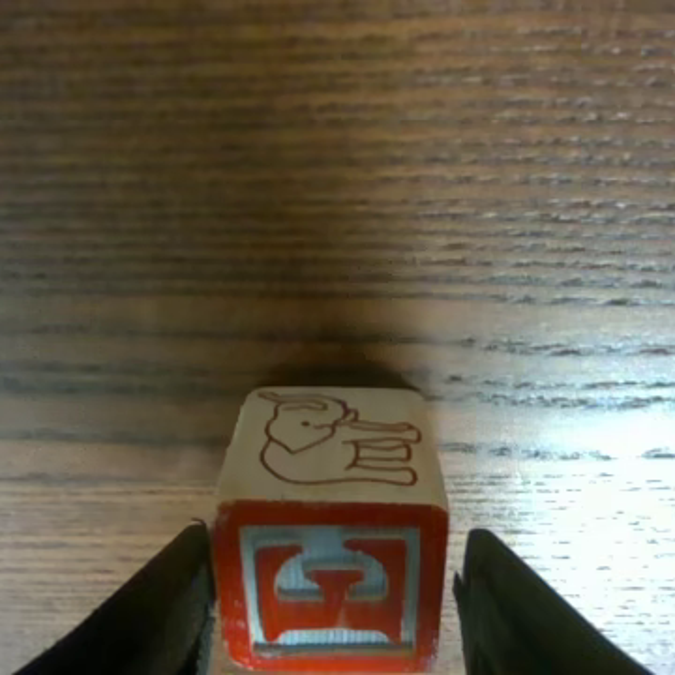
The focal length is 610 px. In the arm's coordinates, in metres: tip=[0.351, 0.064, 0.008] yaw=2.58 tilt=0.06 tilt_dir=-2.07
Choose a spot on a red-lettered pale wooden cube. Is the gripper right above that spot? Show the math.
Red-lettered pale wooden cube: pixel (330, 527)
Going straight down, the gripper lands at: (334, 558)
Offset right in the picture ~ -0.001 m
Offset up in the picture ~ 0.016 m
Picture right, in the arm's axes = (cos(yaw), sin(yaw)) = (cos(2.58), sin(2.58)) = (-0.846, 0.533)
Picture up, in the arm's axes = (-sin(yaw), cos(yaw)) = (-0.533, -0.846)
Move = offset right * picture right + offset up * picture up = -0.001 * (-0.846, 0.533) + 0.016 * (-0.533, -0.846) = (-0.008, -0.014) m
New position = tip + move = (0.351, 0.064) + (-0.008, -0.014) = (0.343, 0.050) m
Distance to move = sqrt((-0.008)**2 + (-0.014)**2) = 0.016 m
Lined up (within 0.02 m)? 0.016 < 0.02, so yes
